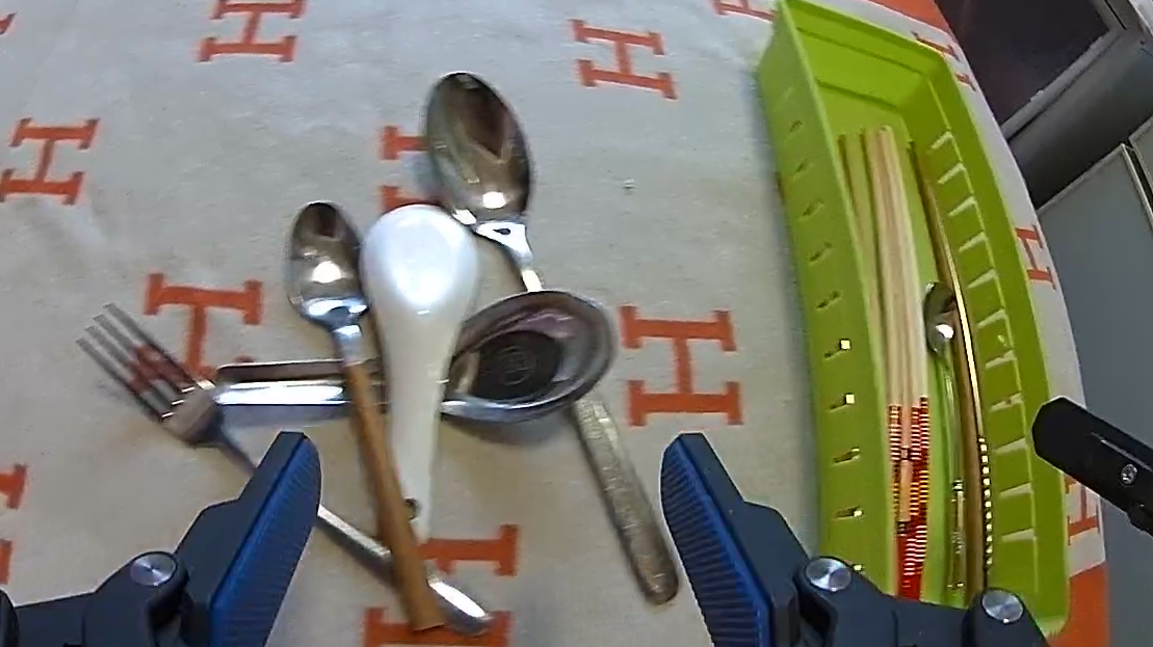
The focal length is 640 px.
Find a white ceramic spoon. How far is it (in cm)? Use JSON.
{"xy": [420, 266], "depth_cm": 21.5}
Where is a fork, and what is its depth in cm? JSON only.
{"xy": [154, 378], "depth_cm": 20.2}
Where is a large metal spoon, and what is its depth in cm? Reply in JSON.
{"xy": [477, 149], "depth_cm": 23.4}
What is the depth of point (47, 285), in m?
0.209
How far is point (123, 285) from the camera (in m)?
0.214
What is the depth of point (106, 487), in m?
0.184
